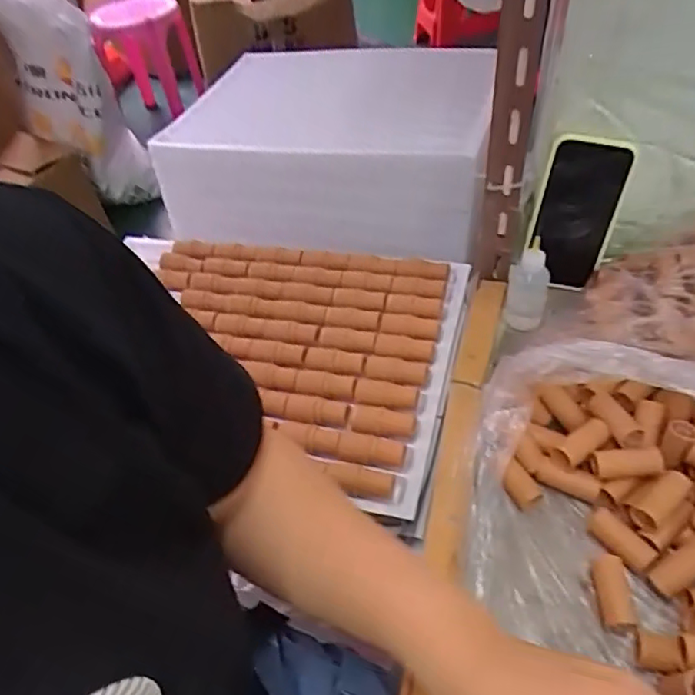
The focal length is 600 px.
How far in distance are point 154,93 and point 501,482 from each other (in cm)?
255.2

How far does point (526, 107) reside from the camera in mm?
479

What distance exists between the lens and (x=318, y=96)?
3.405 ft

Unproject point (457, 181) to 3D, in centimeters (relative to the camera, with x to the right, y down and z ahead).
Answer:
(12.7, -19.2, 69.0)

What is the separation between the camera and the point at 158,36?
237.9cm

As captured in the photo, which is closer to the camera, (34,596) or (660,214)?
(34,596)

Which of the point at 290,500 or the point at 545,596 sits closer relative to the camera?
the point at 290,500

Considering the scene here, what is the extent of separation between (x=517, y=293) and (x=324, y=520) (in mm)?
320

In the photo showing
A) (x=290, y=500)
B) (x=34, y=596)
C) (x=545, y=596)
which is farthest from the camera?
(x=545, y=596)

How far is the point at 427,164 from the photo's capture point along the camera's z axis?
69.7 centimetres

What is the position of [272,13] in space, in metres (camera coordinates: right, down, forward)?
(-0.254, -1.133, 2.032)

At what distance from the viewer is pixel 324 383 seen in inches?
22.50

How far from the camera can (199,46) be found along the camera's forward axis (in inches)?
88.21

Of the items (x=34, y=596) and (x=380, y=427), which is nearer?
(x=34, y=596)

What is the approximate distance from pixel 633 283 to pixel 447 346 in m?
0.175

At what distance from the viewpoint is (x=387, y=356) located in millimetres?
582

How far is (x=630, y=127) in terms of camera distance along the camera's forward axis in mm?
540

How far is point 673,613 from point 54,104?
1923 millimetres

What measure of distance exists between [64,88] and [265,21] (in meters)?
0.733

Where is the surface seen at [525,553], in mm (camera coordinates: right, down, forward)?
(130, 151, 438)

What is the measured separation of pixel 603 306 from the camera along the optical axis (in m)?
0.535

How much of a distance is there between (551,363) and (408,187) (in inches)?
14.49

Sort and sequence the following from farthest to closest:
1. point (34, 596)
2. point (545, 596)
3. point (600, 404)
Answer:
point (600, 404), point (545, 596), point (34, 596)
